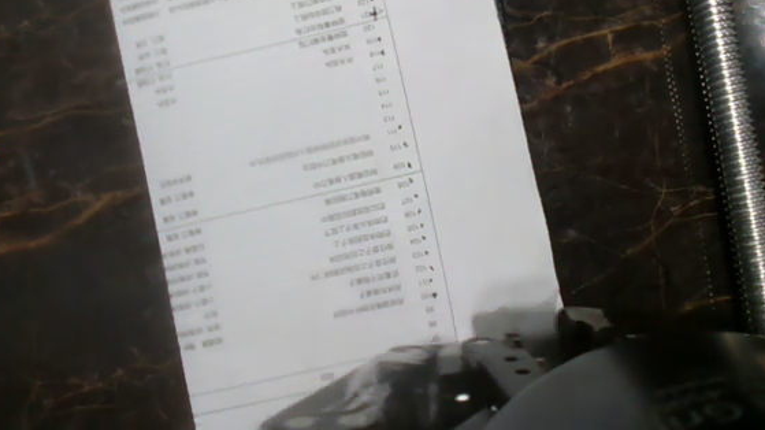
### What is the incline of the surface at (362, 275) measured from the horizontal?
2 degrees.

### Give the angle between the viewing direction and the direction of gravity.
5 degrees.

